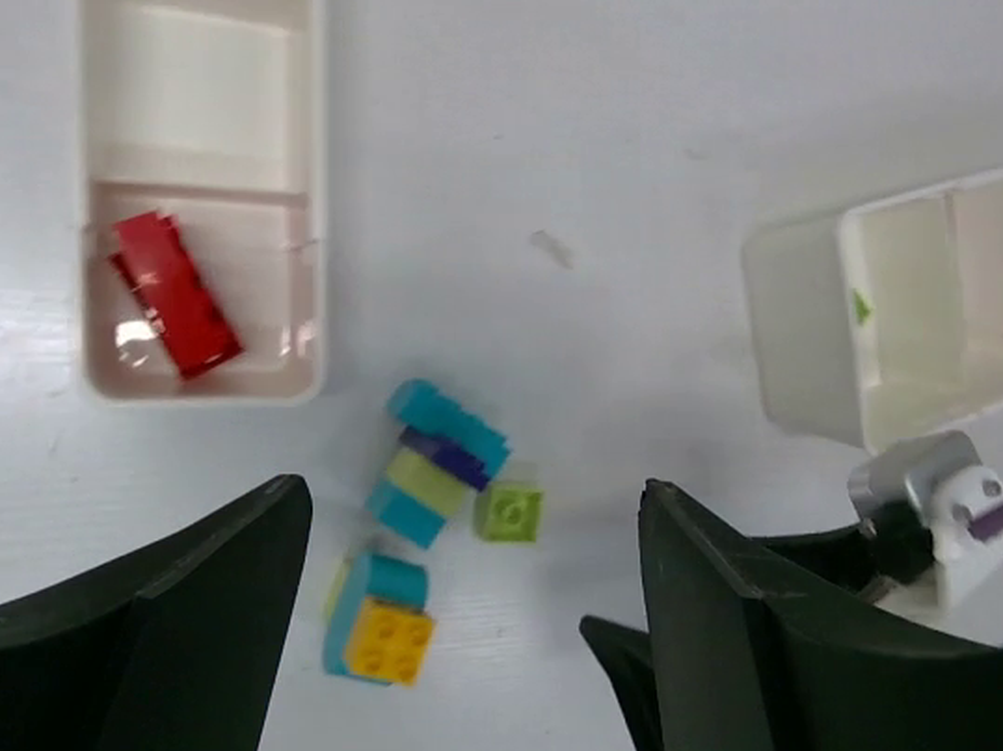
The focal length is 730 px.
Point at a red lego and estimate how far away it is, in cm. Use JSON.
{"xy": [153, 263], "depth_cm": 29.7}
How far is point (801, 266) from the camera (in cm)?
42.5
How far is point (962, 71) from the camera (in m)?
0.536
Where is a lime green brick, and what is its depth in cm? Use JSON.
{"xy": [505, 508], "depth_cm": 40.9}
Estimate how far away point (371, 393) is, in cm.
39.3
